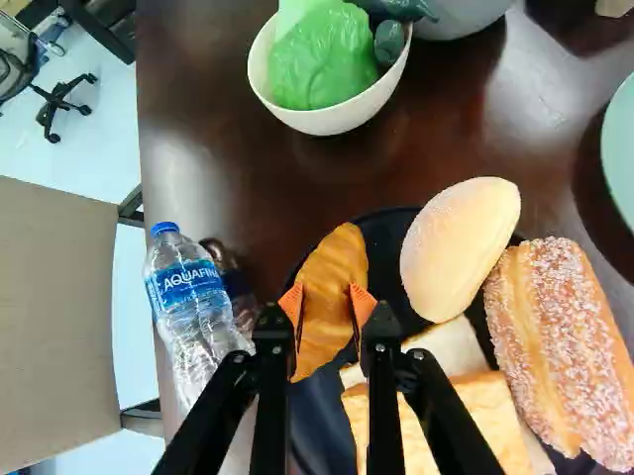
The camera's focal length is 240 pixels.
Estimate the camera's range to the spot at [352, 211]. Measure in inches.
About 9.8 inches from the camera.

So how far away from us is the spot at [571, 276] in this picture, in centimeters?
That's 13.6 centimeters.

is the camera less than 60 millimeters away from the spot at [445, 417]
Nope

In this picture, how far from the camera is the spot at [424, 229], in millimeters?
The depth is 170 millimeters.

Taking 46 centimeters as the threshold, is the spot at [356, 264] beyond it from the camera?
Nope

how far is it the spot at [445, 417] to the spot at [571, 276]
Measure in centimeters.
~11.9 centimeters

